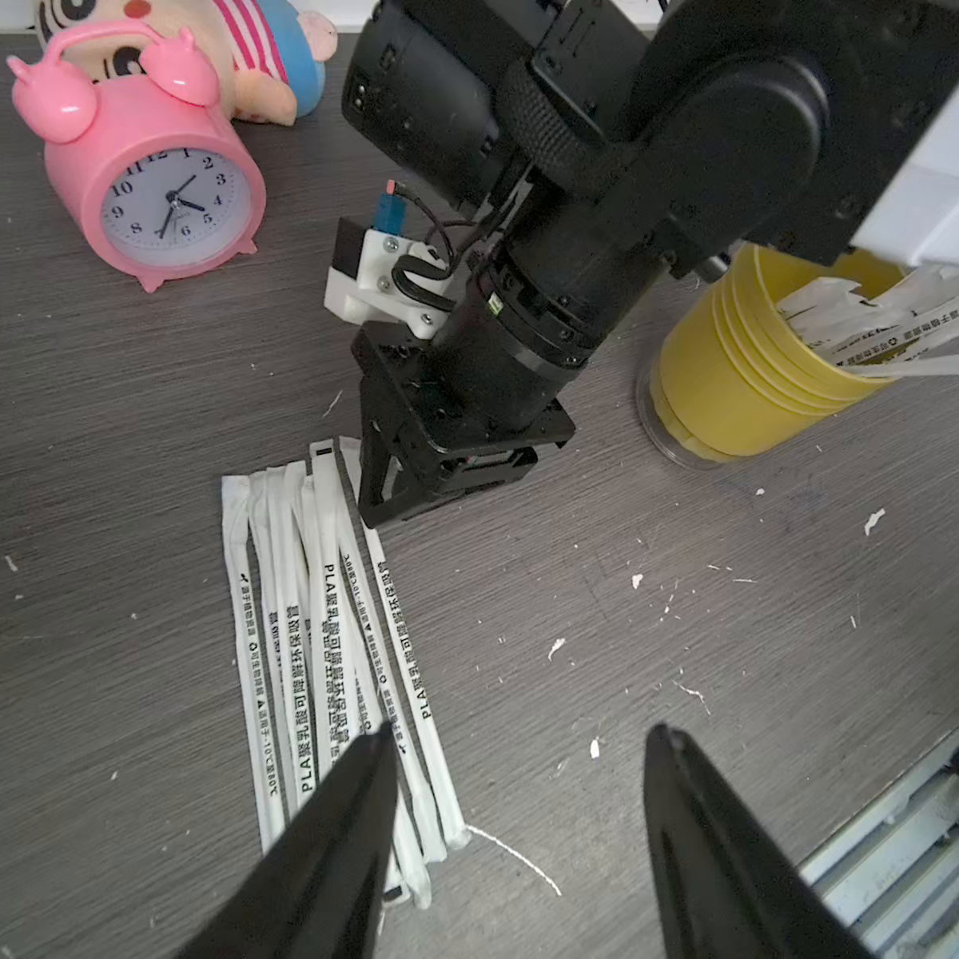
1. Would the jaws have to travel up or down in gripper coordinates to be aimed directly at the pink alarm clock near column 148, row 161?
up
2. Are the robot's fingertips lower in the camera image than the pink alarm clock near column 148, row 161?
yes
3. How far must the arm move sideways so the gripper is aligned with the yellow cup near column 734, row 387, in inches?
right: 5.4
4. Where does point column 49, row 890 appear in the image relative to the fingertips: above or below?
below
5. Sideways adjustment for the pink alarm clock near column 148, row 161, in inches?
left: 7.8
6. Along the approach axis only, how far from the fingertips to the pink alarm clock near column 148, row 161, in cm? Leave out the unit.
26.6
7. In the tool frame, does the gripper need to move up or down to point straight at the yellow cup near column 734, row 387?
down
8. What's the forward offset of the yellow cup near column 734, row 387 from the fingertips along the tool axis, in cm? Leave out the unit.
25.0
